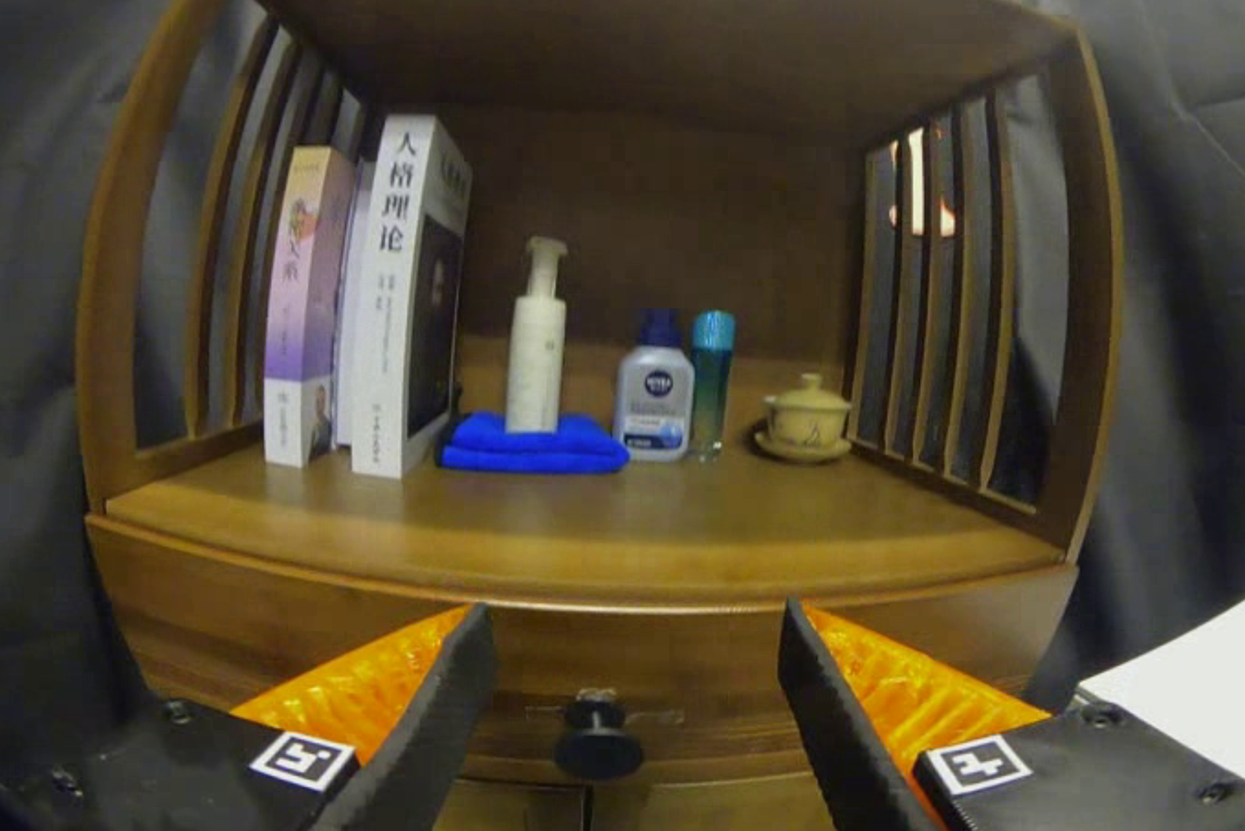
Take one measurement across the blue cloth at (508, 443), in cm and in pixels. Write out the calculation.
True size ≈ 12.5 cm
Edges: (446, 443), (618, 443)
Size in pixels = 618 - 446 = 172 px
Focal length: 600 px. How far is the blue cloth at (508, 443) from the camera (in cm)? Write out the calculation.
Depth = focal length * true size / size in pixels = 600 * 12.5 / 172 = 43.6 cm
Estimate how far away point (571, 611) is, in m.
0.23
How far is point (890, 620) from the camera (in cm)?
24.9
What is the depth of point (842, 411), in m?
0.52
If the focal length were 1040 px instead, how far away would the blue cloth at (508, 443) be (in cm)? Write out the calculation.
Depth = focal length * true size / size in pixels = 1040 * 12.5 / 172 = 75.6 cm
